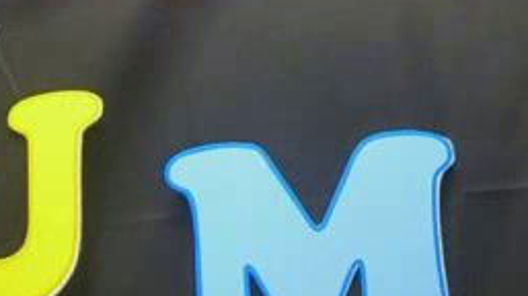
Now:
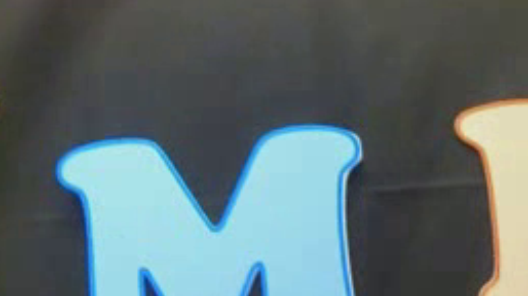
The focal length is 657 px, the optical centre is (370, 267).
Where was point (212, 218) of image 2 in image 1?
[314, 218]
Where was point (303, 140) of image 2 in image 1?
[399, 144]
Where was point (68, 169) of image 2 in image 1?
[176, 172]
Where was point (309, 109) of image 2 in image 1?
[403, 115]
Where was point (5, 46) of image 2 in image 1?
[106, 53]
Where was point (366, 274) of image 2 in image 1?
[459, 271]
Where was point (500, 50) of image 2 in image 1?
out of view
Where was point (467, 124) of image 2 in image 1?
out of view
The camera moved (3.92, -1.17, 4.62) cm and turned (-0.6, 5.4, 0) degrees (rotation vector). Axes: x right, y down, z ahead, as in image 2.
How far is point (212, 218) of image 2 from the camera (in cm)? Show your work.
Same point in image 1: (314, 218)
Lens distortion: too large to triangulate
Estimated depth ≈ 70.7 cm
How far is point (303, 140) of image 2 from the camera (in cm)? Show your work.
Same point in image 1: (399, 144)
Lens distortion: too large to triangulate
Estimated depth ≈ 72.1 cm
